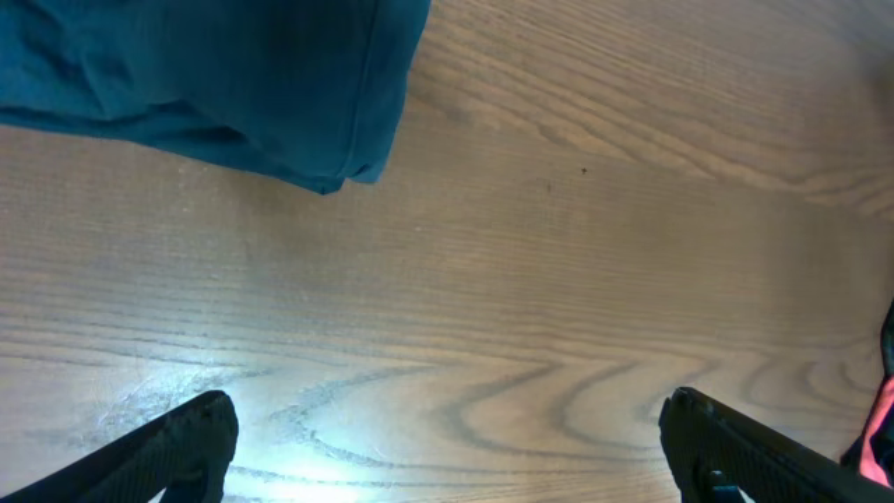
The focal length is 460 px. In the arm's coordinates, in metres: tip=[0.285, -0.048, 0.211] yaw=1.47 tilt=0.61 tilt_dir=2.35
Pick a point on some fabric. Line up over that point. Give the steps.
Fabric: at (249, 84)
Spot straight below the gripper: (311, 301)
Offset right in the image ≈ -0.040 m
Offset up in the image ≈ 0.108 m
Image right, in the arm's axes = (cos(yaw), sin(yaw)) = (cos(1.47), sin(1.47)) = (0.101, 0.995)
Image up, in the arm's axes = (-sin(yaw), cos(yaw)) = (-0.995, 0.101)
Move = offset right * image right + offset up * image up = -0.040 * (0.101, 0.995) + 0.108 * (-0.995, 0.101) = (-0.112, -0.029) m
Target = tip + move = (0.285, -0.048) + (-0.112, -0.029) = (0.173, -0.077) m
Distance to move = sqrt((-0.112)^2 + (-0.029)^2) = 0.116 m
Lined up before the move (within 0.02 m)? 0.116 >= 0.02, so no
